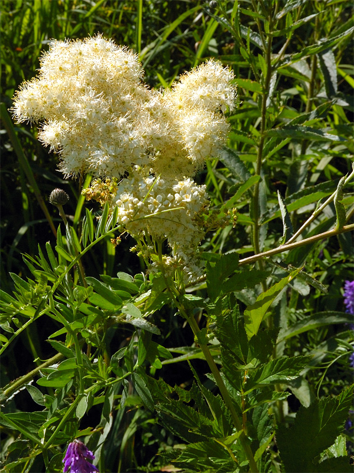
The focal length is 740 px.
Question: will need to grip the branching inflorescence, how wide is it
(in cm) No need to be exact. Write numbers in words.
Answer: Nine centimetres

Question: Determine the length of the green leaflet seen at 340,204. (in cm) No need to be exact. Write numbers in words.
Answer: Two centimetres

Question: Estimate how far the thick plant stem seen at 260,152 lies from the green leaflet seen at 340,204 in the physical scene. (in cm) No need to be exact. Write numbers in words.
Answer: Thirteen centimetres

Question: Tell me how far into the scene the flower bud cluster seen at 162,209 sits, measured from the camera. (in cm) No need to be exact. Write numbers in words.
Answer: Twenty-six centimetres

